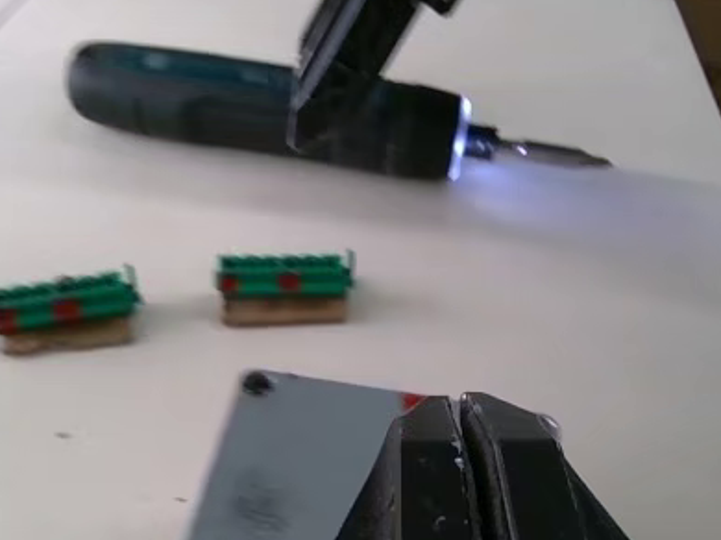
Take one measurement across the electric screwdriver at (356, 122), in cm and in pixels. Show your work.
Actual size ~ 24.8 cm
Edge pixels: (67, 79), (608, 160)
Size in the image = sqrt((608 - 67)**2 + (160 - 79)**2) = 547 px
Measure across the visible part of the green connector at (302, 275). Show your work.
Actual size ~ 4.7 cm
Edge pixels: (217, 277), (351, 274)
Size in the image = sqrt((351 - 217)**2 + (277 - 274)**2) = 134 px
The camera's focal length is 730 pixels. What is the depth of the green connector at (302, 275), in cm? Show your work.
Depth = focal length * actual size / size in the image = 730 * 4.7 / 134 = 25.6 cm
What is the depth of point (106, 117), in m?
0.315
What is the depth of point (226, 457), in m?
0.159
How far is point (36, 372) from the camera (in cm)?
23.8
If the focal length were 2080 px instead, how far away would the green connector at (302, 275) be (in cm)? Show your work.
Depth = focal length * actual size / size in the image = 2080 * 4.7 / 134 = 73.0 cm
